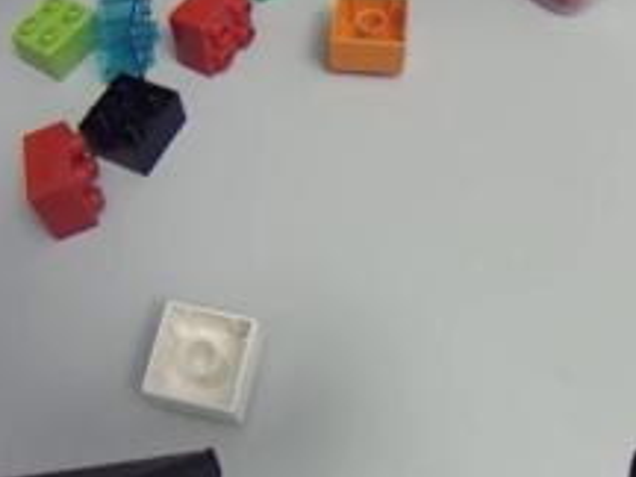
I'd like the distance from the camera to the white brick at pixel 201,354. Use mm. 231 mm.
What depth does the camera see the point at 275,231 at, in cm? 25.5 cm.
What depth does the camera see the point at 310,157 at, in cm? 27.0 cm.
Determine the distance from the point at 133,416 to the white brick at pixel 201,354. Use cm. 3.3 cm.
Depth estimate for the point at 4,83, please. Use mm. 300 mm.
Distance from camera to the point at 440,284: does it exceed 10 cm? Yes.
